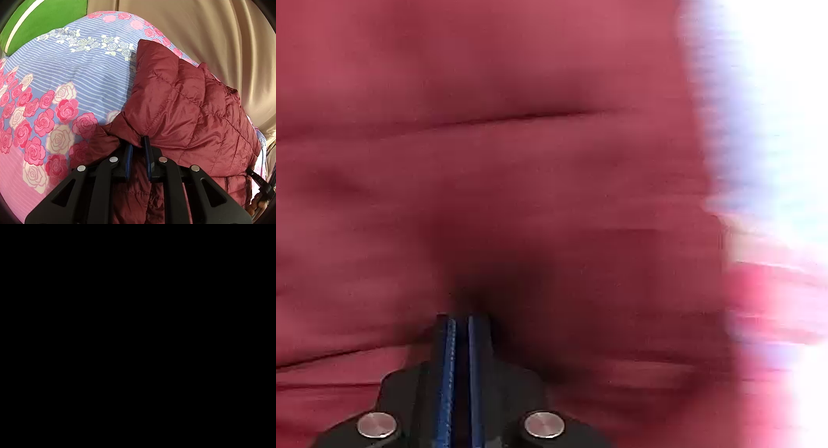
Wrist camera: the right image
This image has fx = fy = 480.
- the spot at pixel [770, 363] depth value: 123 millimetres
- the spot at pixel [730, 14] depth value: 179 millimetres
- the spot at pixel [761, 168] depth value: 150 millimetres
- the spot at pixel [766, 62] depth value: 168 millimetres
- the spot at pixel [545, 259] depth value: 109 millimetres
- the spot at pixel [807, 232] depth value: 140 millimetres
- distance camera to the spot at pixel [458, 260]: 111 millimetres
